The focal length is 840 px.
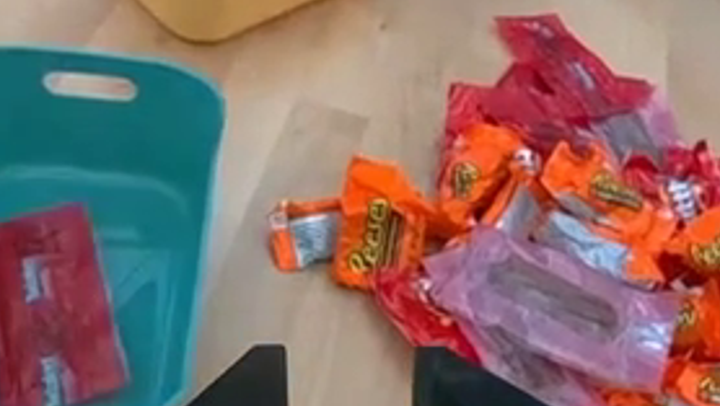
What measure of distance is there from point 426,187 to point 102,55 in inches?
7.94

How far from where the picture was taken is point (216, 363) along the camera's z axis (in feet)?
1.33

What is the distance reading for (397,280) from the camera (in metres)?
0.44

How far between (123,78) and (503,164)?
0.698 ft

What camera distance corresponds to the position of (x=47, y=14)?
0.55m

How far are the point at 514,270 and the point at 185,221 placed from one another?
17.6 centimetres

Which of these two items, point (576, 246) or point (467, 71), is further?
point (467, 71)

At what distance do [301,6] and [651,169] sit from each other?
0.26m

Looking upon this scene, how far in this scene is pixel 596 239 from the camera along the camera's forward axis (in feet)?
1.52

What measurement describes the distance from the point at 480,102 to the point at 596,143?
0.266ft

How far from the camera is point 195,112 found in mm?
427

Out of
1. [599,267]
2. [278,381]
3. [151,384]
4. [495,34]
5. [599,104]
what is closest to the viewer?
[278,381]

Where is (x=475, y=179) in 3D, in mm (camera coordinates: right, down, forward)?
(63, -13, 477)

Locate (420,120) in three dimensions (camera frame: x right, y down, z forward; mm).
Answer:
(37, -52, 542)

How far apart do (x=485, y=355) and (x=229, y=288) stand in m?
0.14

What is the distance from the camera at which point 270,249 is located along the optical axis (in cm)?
45.6

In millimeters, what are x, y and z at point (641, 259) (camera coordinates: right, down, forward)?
(146, 30, 452)

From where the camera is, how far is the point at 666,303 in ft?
1.43

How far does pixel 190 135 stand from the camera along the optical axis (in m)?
0.44

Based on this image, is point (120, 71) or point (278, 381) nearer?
point (278, 381)

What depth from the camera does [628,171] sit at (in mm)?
516

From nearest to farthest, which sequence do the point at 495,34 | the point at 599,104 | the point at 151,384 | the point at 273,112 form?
the point at 151,384 → the point at 273,112 → the point at 599,104 → the point at 495,34

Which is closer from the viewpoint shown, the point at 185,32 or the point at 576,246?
the point at 576,246
